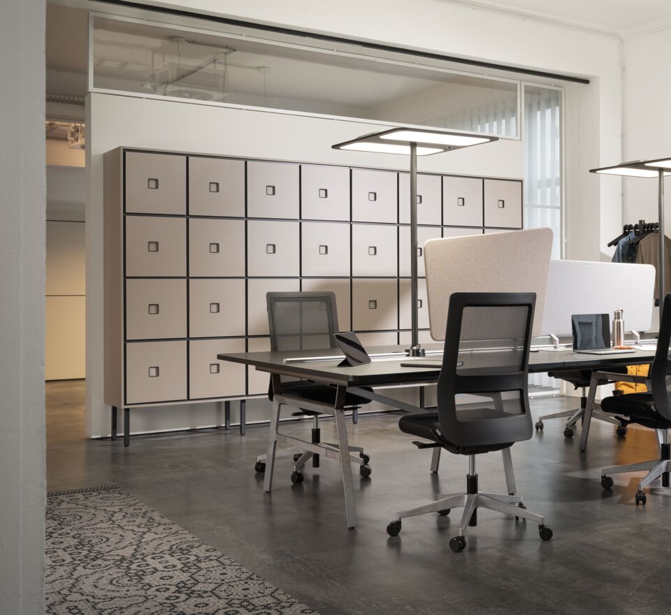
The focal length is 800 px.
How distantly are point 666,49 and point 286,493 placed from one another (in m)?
6.22

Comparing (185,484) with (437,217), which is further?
(437,217)

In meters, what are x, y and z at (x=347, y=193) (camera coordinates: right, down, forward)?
(0.10, -0.93, 6.54)

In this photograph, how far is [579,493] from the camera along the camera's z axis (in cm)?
415

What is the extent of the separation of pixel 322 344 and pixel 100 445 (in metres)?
1.87

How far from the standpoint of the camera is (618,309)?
484 centimetres

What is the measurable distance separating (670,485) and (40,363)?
12.6 ft

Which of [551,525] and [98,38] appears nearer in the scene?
[551,525]

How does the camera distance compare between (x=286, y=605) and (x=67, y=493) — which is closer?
(x=286, y=605)

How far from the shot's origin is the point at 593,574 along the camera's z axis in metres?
2.92

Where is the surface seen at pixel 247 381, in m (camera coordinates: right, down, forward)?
(-0.67, 0.57, 6.09)

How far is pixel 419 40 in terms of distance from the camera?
23.1 feet

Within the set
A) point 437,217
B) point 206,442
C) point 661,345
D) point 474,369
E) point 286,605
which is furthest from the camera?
point 437,217

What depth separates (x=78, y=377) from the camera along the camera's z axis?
10.2 metres

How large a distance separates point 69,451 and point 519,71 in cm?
555

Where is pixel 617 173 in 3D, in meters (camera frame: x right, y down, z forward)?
(2.13, -1.01, 6.04)

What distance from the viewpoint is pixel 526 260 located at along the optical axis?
417cm

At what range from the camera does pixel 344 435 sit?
360 centimetres

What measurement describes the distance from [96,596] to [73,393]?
20.9ft

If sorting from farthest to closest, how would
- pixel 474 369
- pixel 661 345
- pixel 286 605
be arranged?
pixel 661 345
pixel 474 369
pixel 286 605

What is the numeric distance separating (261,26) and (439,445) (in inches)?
172

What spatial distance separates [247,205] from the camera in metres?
6.13

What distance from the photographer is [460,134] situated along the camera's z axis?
171 inches
